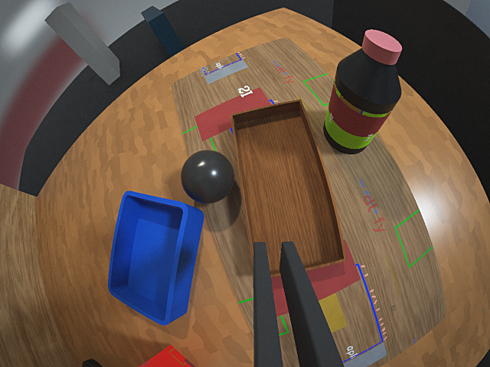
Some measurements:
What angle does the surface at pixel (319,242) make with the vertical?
About 90°.

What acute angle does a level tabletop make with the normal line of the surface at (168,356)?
About 0°.

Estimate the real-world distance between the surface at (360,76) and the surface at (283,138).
About 122 mm.

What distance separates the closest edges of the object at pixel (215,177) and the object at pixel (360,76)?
About 115 mm.

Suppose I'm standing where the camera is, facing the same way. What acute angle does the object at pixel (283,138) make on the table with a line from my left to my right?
About 81°.

